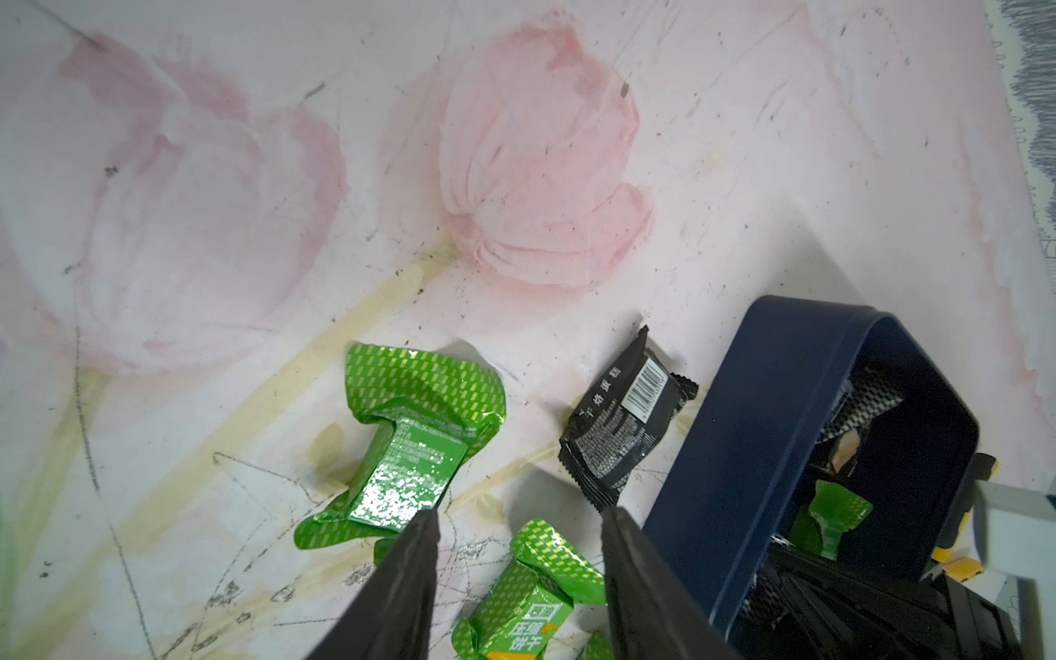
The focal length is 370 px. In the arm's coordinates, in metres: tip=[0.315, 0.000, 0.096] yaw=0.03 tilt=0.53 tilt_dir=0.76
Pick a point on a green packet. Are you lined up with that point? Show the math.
Green packet: pixel (434, 400)
Going straight down, the gripper lands at: (458, 431)
Error right in the picture ≈ -0.009 m
Error up in the picture ≈ 0.011 m
Picture right, in the arm's axes = (cos(yaw), sin(yaw)) = (cos(0.03), sin(0.03)) = (1.000, 0.030)
Picture up, in the arm's axes = (-sin(yaw), cos(yaw)) = (-0.030, 1.000)
Move = error right × picture right + error up × picture up = -0.009 × (1.000, 0.030) + 0.011 × (-0.030, 1.000) = (-0.009, 0.011) m
Goal = tip + move = (0.315, 0.000) + (-0.009, 0.011) = (0.306, 0.011) m
Distance to move = √((-0.009)² + 0.011²) = 0.014 m
Lined up (within 0.02 m)? 0.014 < 0.02, so yes
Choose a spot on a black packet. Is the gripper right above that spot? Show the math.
Black packet: pixel (628, 406)
Going straight down, the gripper lands at: (458, 431)
Error right in the picture ≈ 0.081 m
Error up in the picture ≈ 0.002 m
Picture right, in the arm's axes = (cos(yaw), sin(yaw)) = (cos(0.03), sin(0.03)) = (1.000, 0.030)
Picture up, in the arm's axes = (-sin(yaw), cos(yaw)) = (-0.030, 1.000)
Move = error right × picture right + error up × picture up = 0.081 × (1.000, 0.030) + 0.002 × (-0.030, 1.000) = (0.081, 0.004) m
Goal = tip + move = (0.315, 0.000) + (0.081, 0.004) = (0.396, 0.004) m
Distance to move = √(0.081² + 0.004²) = 0.081 m
Lined up (within 0.02 m)? 0.081 ≥ 0.02, so no
